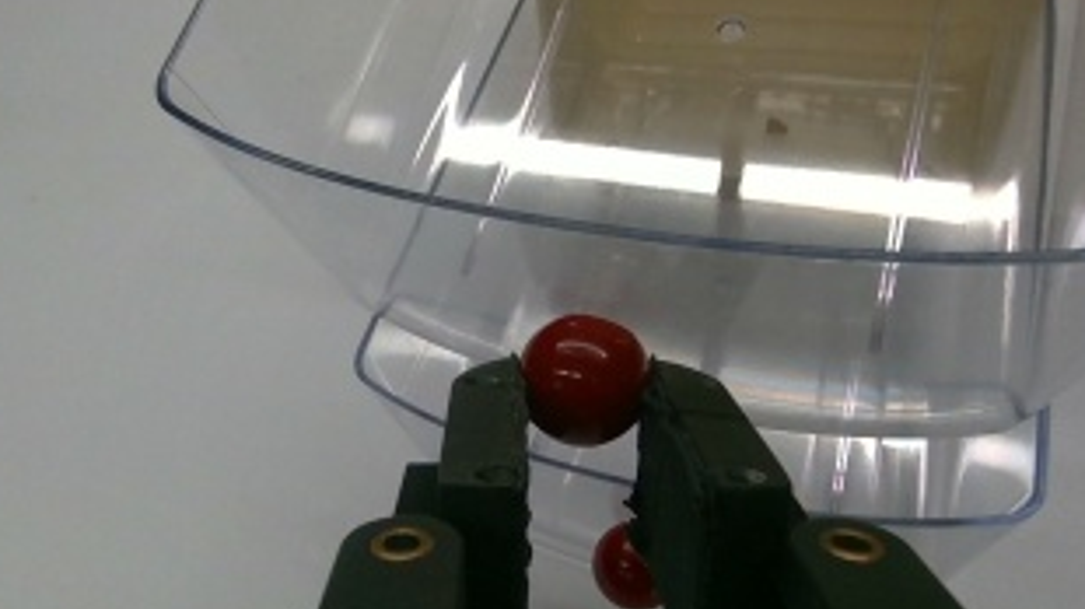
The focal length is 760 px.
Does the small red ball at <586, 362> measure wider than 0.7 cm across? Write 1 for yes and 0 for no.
1
